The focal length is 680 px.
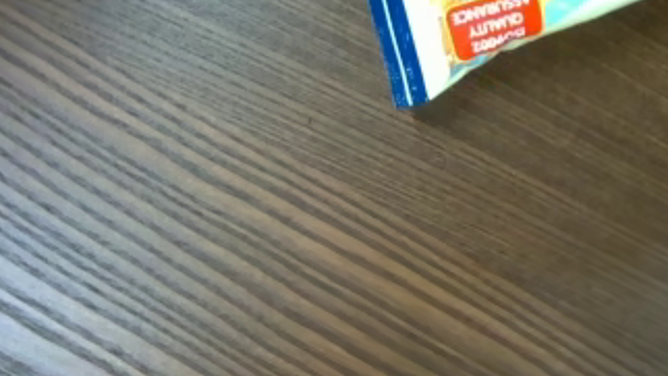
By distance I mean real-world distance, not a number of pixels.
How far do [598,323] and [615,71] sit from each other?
3.74 inches

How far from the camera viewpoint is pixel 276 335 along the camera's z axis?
258mm

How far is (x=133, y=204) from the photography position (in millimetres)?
259

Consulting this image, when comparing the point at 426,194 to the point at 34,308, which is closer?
the point at 426,194

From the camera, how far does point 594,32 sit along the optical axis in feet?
0.77

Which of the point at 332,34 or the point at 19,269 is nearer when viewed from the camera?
the point at 332,34

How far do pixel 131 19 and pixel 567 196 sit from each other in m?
0.17

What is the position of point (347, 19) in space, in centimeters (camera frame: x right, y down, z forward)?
(0.6, -6.0, 24.3)

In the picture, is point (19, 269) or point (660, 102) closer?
point (660, 102)

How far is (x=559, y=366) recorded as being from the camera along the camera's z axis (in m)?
0.25

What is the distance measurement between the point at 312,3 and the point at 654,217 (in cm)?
14.8

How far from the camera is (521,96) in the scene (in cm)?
23.9

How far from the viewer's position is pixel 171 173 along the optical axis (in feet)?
0.84

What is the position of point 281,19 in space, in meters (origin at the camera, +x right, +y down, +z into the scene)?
(-0.018, -0.059, 0.246)

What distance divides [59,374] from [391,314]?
0.413 ft

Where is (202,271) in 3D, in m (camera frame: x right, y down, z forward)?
(-0.047, 0.031, 0.259)

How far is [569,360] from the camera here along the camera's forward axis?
9.72 inches

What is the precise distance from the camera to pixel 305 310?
10.09 inches

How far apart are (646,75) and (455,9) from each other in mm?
84

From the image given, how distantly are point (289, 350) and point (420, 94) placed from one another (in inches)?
4.31

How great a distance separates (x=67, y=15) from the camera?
254mm
